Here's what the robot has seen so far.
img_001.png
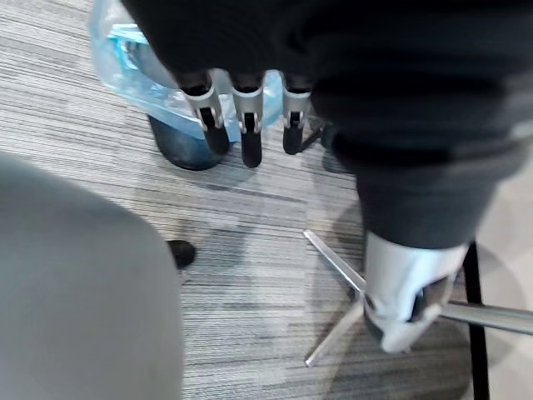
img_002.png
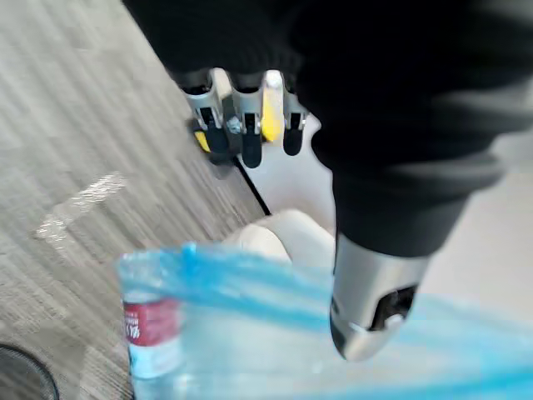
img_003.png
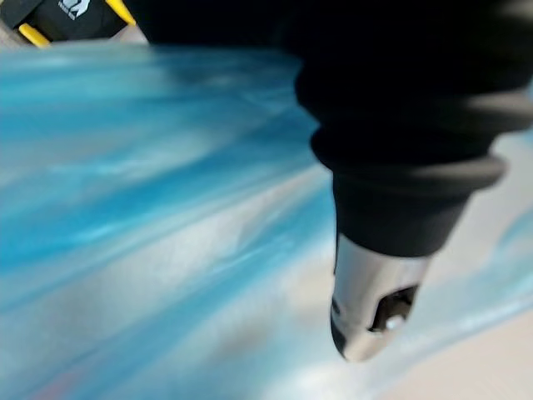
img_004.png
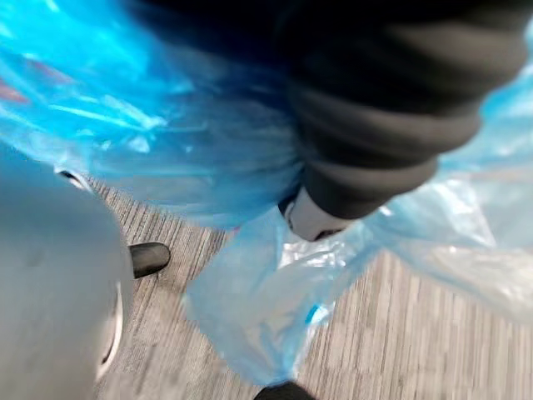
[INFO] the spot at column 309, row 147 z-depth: 6.4 cm.
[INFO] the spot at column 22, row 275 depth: 12.9 cm.
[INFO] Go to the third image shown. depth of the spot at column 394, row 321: 9.7 cm.
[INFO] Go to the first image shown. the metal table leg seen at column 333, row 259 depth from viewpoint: 61.9 cm.
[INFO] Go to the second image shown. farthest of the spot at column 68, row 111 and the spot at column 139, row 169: The spot at column 139, row 169.
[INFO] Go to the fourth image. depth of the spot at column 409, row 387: 79.0 cm.
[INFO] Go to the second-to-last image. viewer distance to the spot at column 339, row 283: 10.1 cm.
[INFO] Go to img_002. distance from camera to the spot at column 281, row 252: 94.6 cm.
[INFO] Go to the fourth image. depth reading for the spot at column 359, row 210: 6.7 cm.
